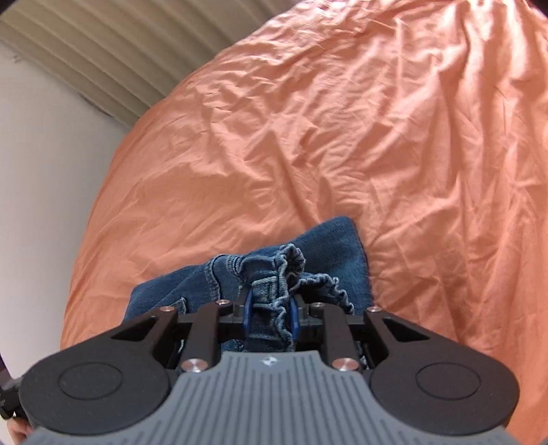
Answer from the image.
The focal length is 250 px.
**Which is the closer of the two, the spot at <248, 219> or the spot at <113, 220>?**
The spot at <248, 219>.

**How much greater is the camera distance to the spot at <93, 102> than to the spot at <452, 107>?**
1.080m.

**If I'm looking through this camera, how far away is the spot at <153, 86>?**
1.287m.

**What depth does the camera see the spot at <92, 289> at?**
0.480m.

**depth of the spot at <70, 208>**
1.101m.

